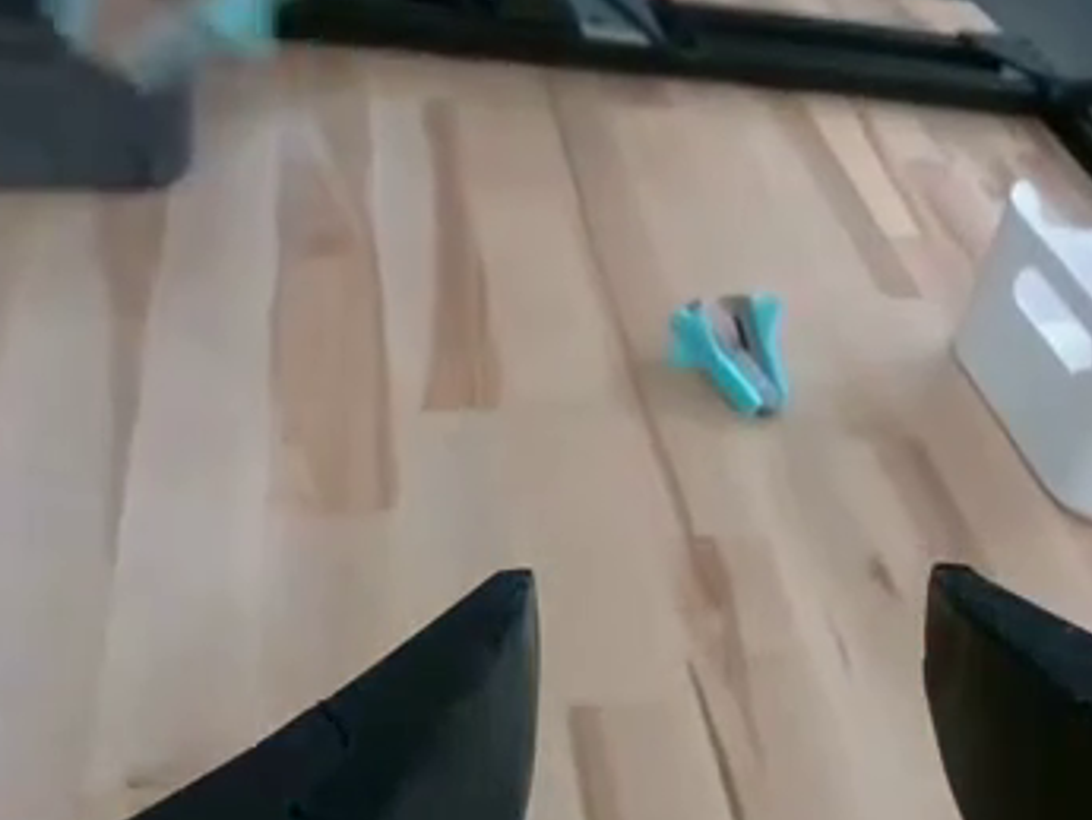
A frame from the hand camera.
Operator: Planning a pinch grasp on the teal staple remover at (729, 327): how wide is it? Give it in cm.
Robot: I'd put it at 4.5 centimeters.
